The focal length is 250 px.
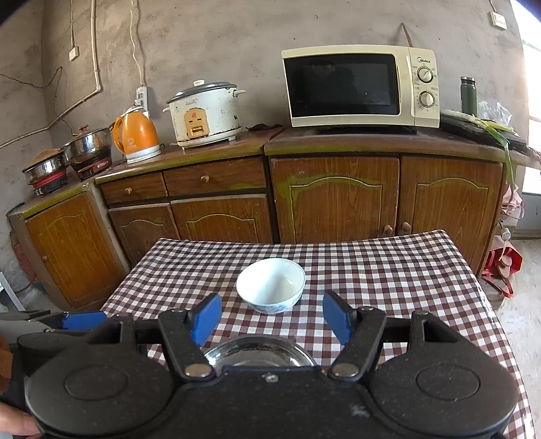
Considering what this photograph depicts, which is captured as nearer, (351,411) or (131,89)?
(351,411)

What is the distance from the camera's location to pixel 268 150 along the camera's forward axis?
2.260 feet

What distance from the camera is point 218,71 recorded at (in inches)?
40.20

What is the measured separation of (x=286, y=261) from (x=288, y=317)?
4.52 inches

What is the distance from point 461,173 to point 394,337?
737 mm

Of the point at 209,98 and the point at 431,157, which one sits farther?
the point at 209,98

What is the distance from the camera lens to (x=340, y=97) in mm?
633

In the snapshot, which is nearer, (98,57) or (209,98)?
(209,98)

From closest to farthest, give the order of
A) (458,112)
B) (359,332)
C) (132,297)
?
(359,332)
(132,297)
(458,112)

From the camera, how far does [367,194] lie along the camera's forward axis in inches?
26.99

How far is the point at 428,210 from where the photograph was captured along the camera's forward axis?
65.4 centimetres

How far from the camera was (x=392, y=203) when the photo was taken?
2.222ft

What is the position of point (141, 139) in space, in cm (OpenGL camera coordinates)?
(-54.8, 41.3, -90.9)

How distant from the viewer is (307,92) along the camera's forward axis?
2.127 feet

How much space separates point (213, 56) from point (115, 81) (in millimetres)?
706

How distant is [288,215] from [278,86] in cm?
66.2

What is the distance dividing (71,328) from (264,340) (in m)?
0.299

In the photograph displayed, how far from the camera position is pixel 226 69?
1.010 metres

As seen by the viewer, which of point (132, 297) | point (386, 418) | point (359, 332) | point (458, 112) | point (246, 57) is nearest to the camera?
point (386, 418)

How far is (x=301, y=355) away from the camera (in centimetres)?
35.2

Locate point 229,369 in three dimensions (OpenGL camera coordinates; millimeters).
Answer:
(-11, -34, -58)

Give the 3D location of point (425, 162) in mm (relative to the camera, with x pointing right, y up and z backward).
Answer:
(432, 207, -590)

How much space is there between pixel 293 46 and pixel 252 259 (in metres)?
0.960
